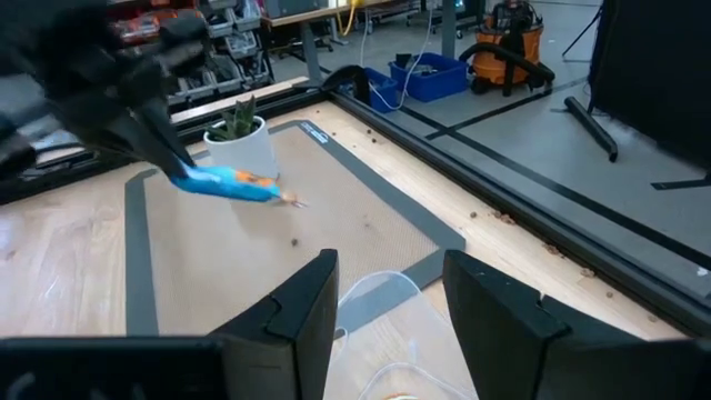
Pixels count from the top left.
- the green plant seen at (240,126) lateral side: left
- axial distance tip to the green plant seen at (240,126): 13.3 in
